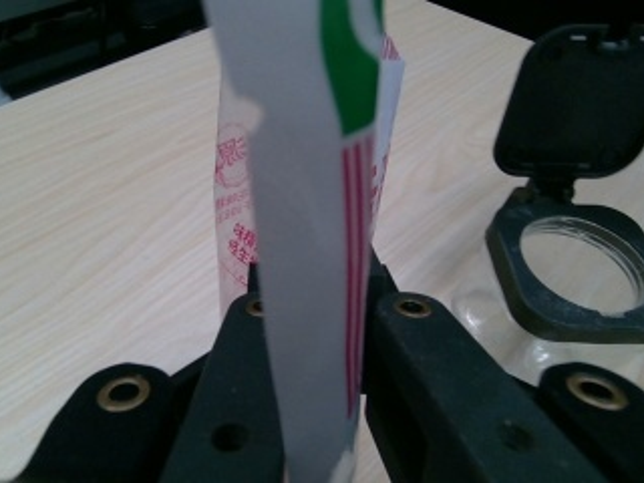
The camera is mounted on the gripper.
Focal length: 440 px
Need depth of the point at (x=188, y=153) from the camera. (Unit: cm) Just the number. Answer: 37.3
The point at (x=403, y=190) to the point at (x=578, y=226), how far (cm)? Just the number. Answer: 14.4
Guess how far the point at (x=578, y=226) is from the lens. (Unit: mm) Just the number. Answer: 238
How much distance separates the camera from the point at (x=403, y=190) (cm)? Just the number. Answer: 36.1
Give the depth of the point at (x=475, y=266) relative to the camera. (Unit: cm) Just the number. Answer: 31.6
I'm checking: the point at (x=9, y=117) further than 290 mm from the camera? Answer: yes
